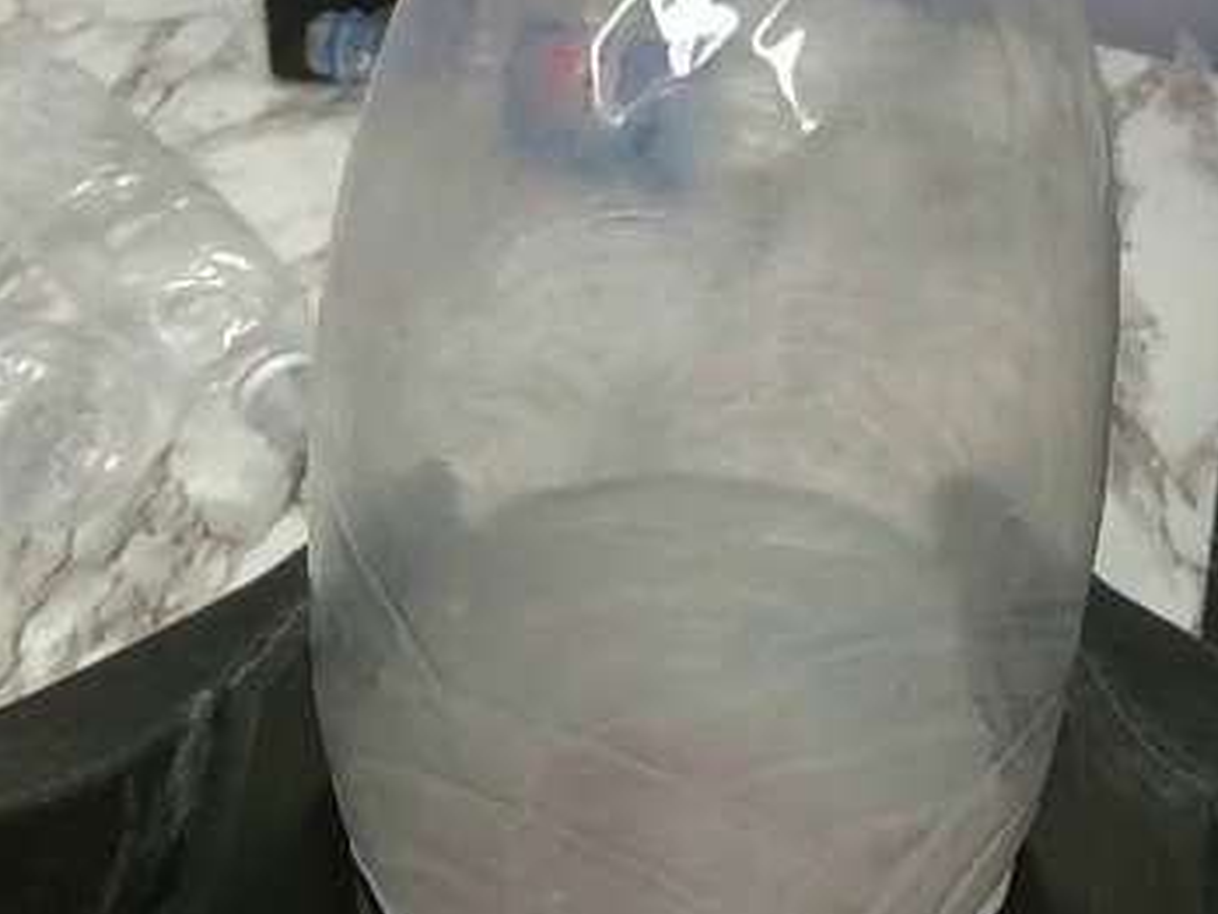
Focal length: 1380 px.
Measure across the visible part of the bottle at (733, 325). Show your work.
Physical size ≈ 5.1 cm
Opposite edges: (323, 325), (1114, 325)
Size in pixels = 1114 − 323 = 791 px
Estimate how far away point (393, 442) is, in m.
0.080
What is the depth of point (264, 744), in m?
0.089
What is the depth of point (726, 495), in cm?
7.6
